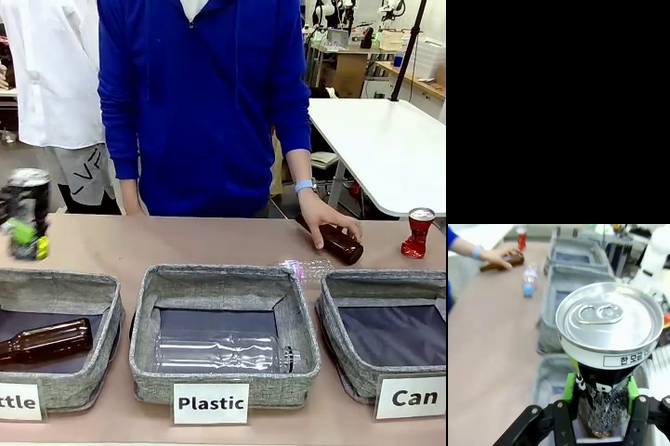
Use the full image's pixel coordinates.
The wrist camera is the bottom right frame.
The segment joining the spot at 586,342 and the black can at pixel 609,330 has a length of 1.5 centimetres.
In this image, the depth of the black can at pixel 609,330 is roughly 8.9 centimetres.
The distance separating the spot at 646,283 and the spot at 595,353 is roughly 84.4 centimetres.
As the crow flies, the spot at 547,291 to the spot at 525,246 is 52.7 centimetres.
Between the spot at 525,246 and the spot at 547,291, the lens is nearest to the spot at 547,291.
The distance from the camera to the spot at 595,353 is 8.4 centimetres.
